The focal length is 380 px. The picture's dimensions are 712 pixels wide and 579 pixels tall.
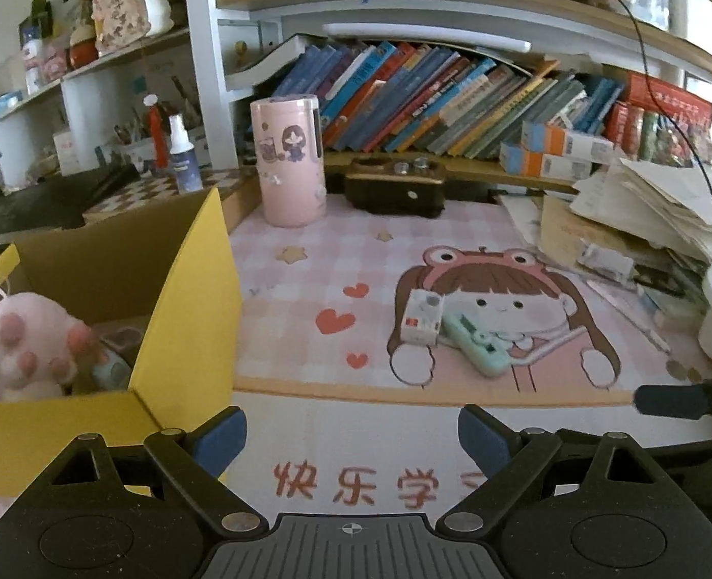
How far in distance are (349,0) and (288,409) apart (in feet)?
1.953

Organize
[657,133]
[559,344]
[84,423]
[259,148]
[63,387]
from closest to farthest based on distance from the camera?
[84,423] → [63,387] → [559,344] → [259,148] → [657,133]

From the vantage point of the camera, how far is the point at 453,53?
49.5 centimetres

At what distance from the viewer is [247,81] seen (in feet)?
1.738

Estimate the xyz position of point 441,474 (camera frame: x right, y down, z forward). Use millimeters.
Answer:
(54, 114, 212)

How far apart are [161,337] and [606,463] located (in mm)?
174

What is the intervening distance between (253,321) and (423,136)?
0.437m

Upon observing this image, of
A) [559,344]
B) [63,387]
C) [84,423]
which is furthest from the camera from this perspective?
[559,344]

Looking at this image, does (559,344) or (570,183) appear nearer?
(559,344)

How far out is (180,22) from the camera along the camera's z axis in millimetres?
484

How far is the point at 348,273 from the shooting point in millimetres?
394

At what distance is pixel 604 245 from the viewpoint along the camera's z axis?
0.419 metres

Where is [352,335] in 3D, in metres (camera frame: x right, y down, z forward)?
(-0.003, 0.039, 0.319)

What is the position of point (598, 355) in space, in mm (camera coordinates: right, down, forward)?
(215, 54, 284)

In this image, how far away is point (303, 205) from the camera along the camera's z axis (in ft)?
1.555

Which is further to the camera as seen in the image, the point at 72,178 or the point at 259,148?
the point at 72,178

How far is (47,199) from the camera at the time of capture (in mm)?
608

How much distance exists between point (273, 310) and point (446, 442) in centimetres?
19.7

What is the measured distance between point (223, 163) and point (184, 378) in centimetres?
49.6

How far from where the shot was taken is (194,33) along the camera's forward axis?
44.4 cm

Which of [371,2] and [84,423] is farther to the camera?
[371,2]

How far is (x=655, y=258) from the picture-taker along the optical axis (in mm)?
400

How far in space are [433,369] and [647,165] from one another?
483 mm
